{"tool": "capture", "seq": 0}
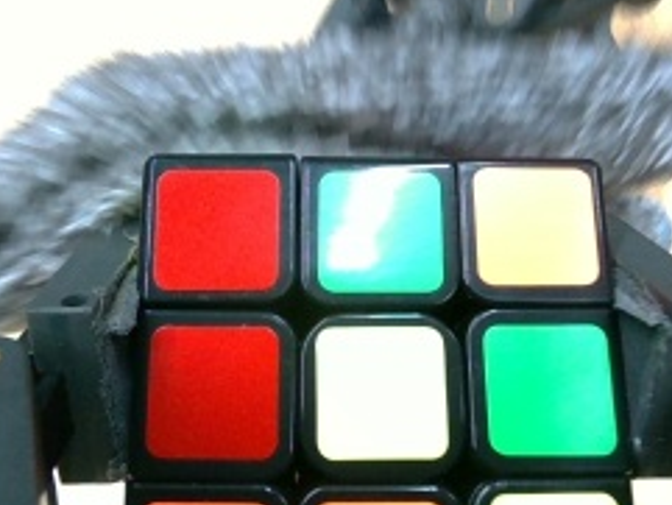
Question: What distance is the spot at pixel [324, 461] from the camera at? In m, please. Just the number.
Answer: 0.075

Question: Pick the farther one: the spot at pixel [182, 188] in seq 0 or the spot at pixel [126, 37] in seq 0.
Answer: spot at pixel [126, 37] in seq 0

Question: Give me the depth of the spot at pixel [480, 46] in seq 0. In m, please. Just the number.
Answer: 0.116

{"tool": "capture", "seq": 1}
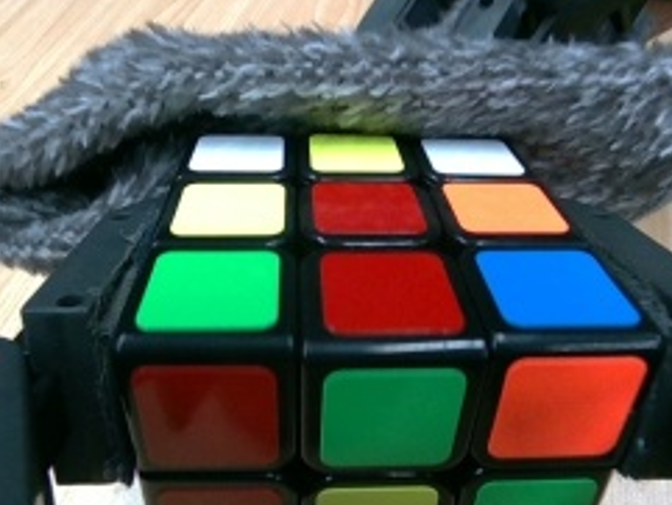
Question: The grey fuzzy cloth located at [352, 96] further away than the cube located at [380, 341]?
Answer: Yes.

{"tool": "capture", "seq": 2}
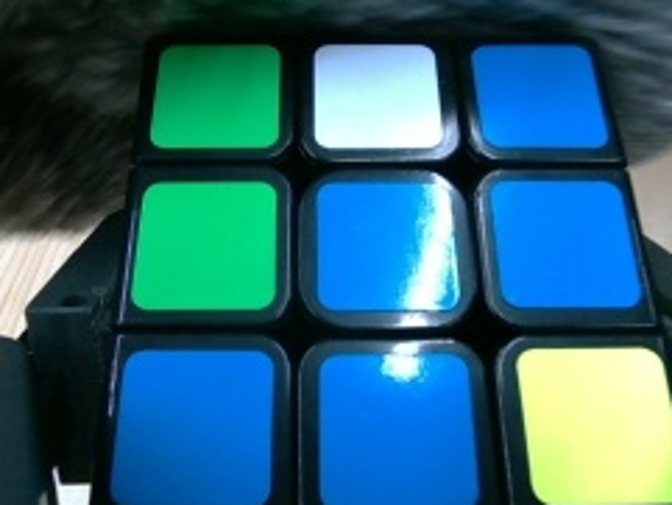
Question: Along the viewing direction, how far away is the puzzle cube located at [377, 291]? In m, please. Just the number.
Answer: 0.075

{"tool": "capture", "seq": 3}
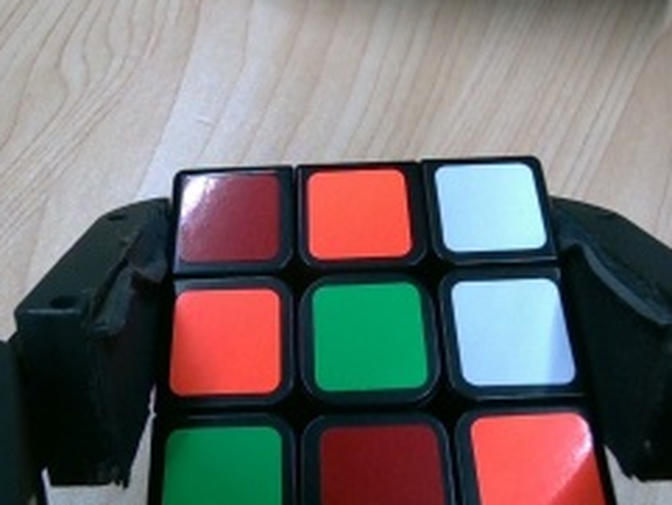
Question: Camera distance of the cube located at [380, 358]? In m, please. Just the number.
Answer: 0.086

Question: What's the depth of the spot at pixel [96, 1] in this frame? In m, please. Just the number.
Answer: 0.189

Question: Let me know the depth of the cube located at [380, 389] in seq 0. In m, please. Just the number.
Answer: 0.077

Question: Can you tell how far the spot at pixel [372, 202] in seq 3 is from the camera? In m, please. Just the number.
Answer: 0.097

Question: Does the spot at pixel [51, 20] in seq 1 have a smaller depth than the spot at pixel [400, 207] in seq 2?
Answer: No.

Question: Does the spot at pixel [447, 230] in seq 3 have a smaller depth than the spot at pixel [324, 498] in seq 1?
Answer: No.

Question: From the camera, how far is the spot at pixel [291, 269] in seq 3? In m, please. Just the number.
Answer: 0.094

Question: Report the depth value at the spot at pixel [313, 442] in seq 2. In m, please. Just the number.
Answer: 0.068

